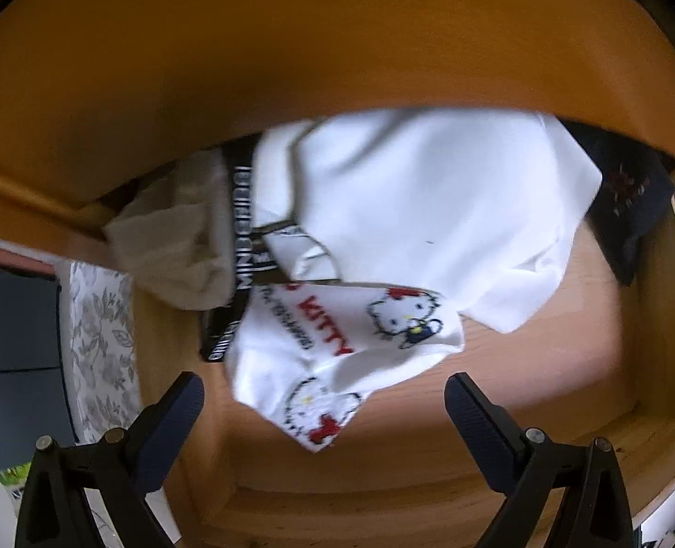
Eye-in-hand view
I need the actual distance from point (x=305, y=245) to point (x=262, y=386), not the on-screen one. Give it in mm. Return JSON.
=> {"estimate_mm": 85}
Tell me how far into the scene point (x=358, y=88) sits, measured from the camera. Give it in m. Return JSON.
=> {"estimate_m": 0.065}
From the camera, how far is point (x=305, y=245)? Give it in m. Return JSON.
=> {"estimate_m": 0.149}
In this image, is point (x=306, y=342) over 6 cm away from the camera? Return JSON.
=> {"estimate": true}
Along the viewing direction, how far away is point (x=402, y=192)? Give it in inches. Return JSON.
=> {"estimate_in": 4.9}
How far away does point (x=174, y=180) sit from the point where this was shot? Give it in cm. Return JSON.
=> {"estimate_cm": 11.9}
